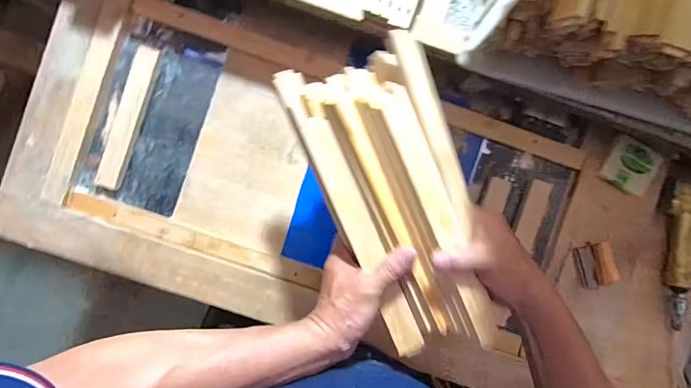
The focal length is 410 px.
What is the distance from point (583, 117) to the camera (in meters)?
0.59

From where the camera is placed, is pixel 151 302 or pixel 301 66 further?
pixel 151 302

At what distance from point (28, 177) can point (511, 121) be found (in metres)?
0.70

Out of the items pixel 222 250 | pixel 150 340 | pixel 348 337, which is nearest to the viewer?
pixel 150 340

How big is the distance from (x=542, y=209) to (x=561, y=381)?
0.30m

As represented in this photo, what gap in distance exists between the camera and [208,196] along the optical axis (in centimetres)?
60.4

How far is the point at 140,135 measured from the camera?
0.59 m

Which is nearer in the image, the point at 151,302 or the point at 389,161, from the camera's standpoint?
the point at 389,161

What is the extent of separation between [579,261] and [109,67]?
2.464 ft

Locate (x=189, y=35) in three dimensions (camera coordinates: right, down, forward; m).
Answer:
(-0.228, -0.230, 0.592)

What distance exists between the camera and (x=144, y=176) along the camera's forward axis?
23.56 inches

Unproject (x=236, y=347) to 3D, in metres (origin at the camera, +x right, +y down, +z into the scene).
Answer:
(-0.094, 0.133, 0.351)

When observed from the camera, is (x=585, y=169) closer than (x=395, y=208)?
No

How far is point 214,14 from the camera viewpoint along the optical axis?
59.3 cm

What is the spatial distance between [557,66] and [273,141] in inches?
14.97

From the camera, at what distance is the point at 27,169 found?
57.3cm

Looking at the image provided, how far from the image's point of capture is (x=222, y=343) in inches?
13.76

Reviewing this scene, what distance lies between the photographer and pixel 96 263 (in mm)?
584

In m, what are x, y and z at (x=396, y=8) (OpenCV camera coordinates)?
(0.058, -0.212, 0.465)

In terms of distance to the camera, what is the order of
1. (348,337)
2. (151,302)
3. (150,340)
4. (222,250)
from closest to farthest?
(150,340), (348,337), (222,250), (151,302)

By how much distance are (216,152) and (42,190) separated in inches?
9.70

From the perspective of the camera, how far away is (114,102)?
1.939 feet

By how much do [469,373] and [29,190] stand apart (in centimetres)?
69.0
